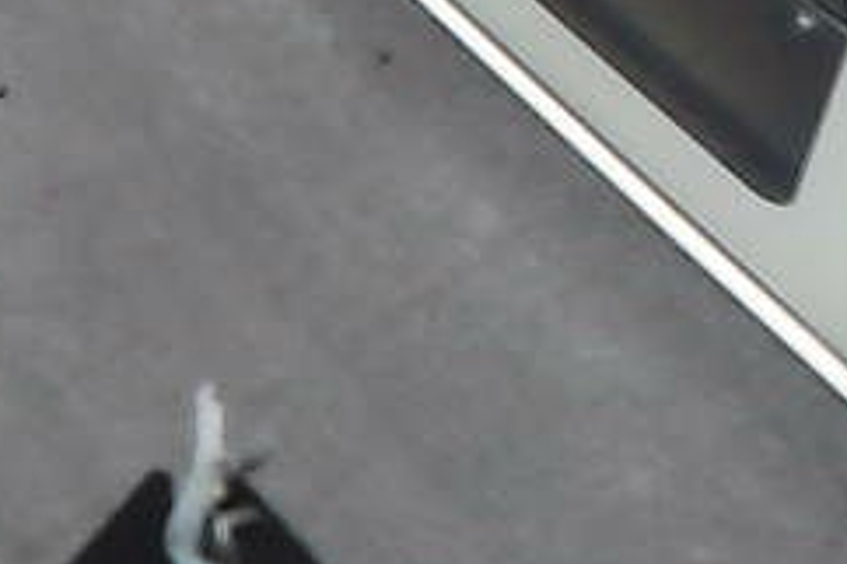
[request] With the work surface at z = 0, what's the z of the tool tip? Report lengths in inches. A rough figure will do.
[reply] about 11 inches
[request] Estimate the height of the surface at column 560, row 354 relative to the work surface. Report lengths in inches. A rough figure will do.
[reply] about 0 inches
